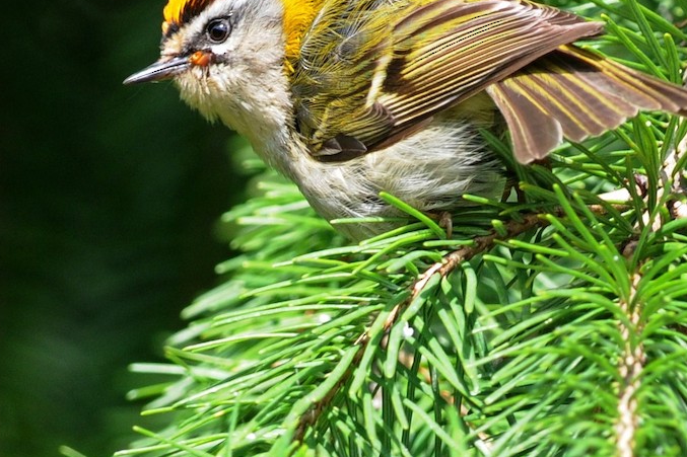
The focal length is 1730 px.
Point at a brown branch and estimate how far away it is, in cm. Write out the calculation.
Pixel: (408, 300)
Endpoints: (293, 434), (542, 213)
Span in the image = √((542 - 293)² + (434 - 213)²) = 333 px
Physical span ≈ 4.1 cm
Depth = focal length × physical span / span in the image = 1730 × 4.1 / 333 = 21.3 cm
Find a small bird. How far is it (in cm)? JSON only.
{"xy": [393, 71], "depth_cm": 26.9}
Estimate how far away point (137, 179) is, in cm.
32.6
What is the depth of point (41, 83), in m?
0.33
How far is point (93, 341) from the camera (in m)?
0.31
